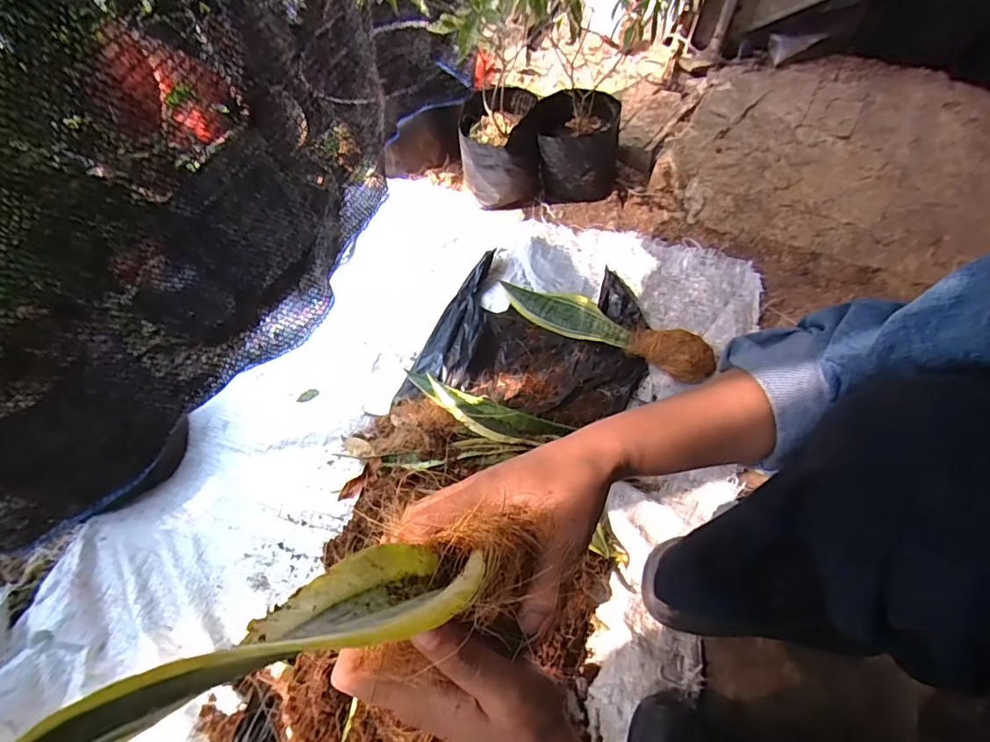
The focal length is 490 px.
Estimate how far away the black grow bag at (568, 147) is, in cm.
97.8
